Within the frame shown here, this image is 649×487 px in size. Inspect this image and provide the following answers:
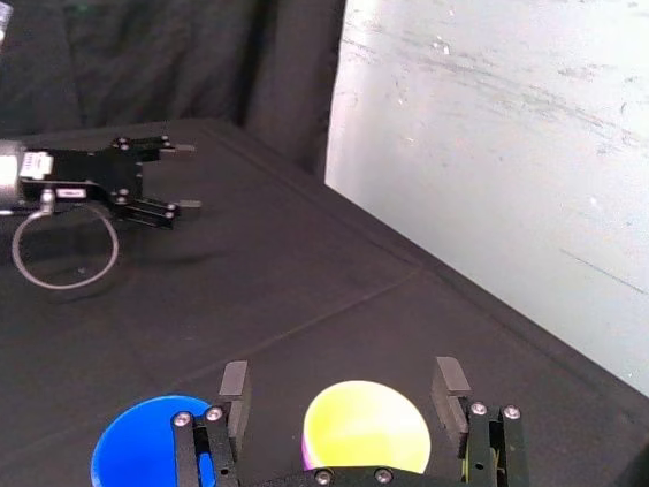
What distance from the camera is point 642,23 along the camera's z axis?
0.546 metres

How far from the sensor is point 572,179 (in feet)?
2.145

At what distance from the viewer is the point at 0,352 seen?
356 millimetres

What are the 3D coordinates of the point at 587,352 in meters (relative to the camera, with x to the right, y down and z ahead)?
(0.399, 0.166, 0.695)

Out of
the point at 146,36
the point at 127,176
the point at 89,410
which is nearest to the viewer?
the point at 89,410

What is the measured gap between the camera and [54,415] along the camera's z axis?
1.039ft

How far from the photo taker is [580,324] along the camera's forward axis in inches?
27.34

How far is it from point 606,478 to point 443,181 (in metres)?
0.592

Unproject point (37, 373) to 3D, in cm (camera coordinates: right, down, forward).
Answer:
(-22.2, 10.1, 34.4)

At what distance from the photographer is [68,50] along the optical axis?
0.695 m

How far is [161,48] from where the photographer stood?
2.521ft

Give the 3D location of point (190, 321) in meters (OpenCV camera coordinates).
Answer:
(-0.123, 0.072, 0.412)

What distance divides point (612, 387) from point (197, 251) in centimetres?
42.4

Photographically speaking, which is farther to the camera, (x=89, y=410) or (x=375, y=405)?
(x=89, y=410)

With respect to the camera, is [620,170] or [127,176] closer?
[127,176]

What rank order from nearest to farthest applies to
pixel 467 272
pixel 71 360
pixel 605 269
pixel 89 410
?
pixel 89 410 → pixel 71 360 → pixel 605 269 → pixel 467 272

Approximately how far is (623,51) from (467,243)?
37.6 cm

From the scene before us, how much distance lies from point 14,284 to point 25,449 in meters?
0.191

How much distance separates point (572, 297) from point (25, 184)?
718mm

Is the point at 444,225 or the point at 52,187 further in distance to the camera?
the point at 444,225

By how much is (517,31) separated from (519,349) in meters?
0.490

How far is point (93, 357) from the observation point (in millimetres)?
363

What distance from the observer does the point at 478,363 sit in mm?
407
